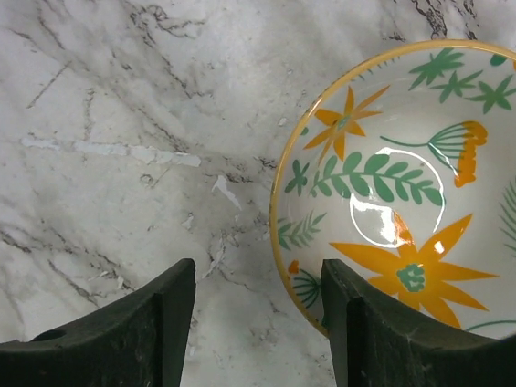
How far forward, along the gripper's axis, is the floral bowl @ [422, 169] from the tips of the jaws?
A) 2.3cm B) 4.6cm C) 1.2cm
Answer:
B)
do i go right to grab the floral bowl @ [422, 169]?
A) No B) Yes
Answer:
B)
